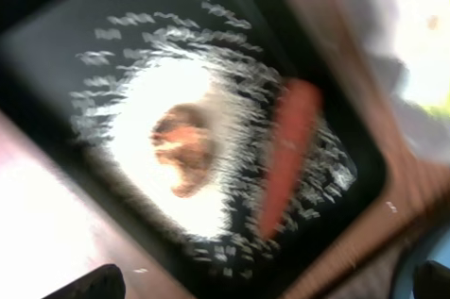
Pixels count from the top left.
the black tray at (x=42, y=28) left or right of hand ... left
the black tray up/down from approach axis (gripper frame) ... 6.8 cm up
fingertip approach offset of the black tray ... 14.6 cm
